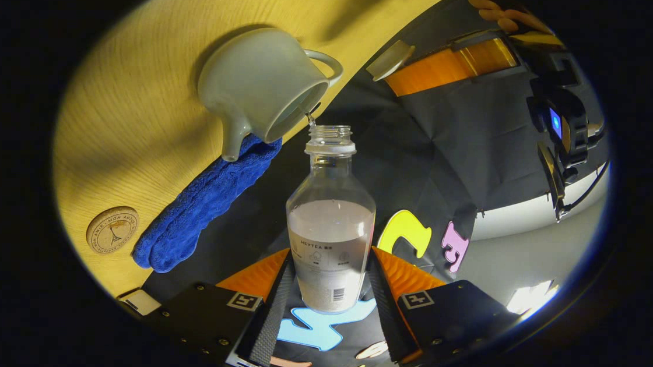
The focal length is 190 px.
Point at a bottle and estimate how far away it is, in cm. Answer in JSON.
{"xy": [329, 203], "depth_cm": 10.3}
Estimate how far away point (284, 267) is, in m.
0.105
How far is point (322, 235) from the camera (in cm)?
9.8
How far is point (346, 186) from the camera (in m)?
0.108
